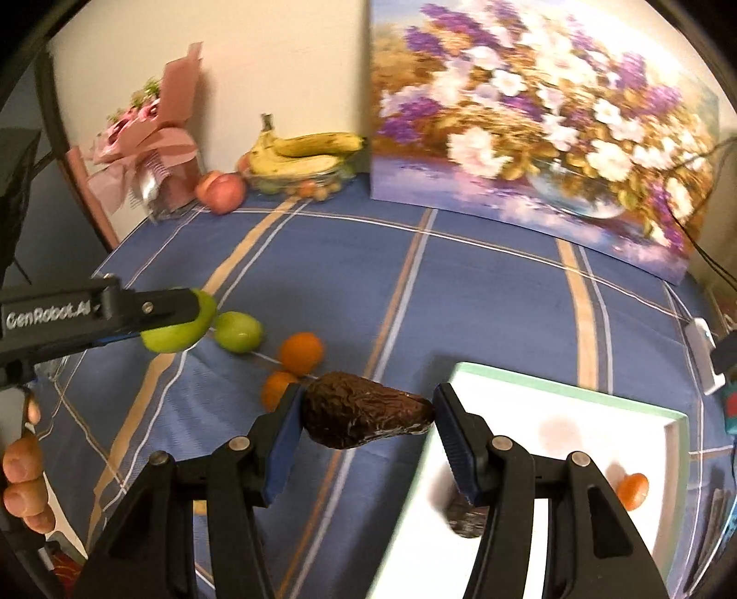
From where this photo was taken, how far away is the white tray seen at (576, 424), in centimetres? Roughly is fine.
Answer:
18
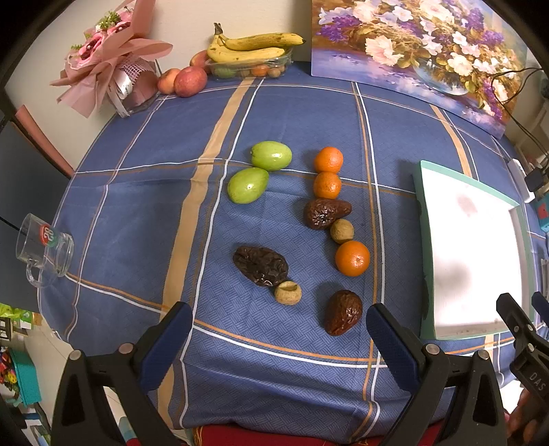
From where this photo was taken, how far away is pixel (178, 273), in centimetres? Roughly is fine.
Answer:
22
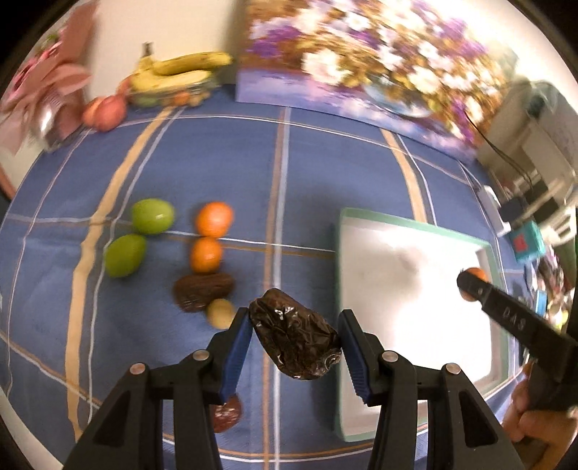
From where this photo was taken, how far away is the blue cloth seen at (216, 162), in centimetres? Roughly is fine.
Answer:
26
